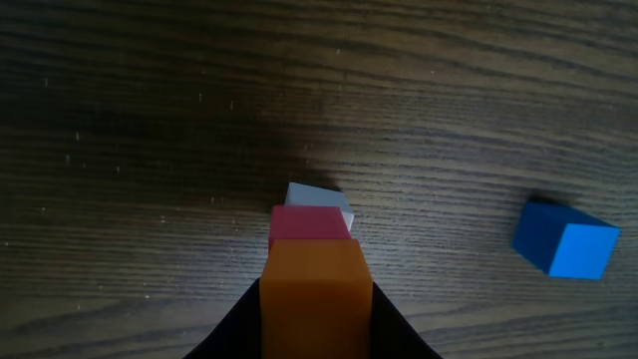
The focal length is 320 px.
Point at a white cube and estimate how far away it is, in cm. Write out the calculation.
Position in the image: (321, 195)
Edge pixels: (288, 188), (353, 213)
Apparent span = sqrt((353 - 288)**2 + (213 - 188)**2) = 70 px
Actual span ~ 3.1 cm
Distance from the camera = focal length * actual span / apparent span = 320 * 3.1 / 70 = 14.2 cm
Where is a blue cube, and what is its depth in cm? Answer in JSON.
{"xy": [565, 237], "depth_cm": 13.8}
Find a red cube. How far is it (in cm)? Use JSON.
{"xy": [309, 223], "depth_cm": 11.1}
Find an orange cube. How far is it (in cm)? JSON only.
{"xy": [316, 289], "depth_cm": 7.8}
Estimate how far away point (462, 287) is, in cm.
17.1
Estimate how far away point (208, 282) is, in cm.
15.9
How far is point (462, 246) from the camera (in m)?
0.164
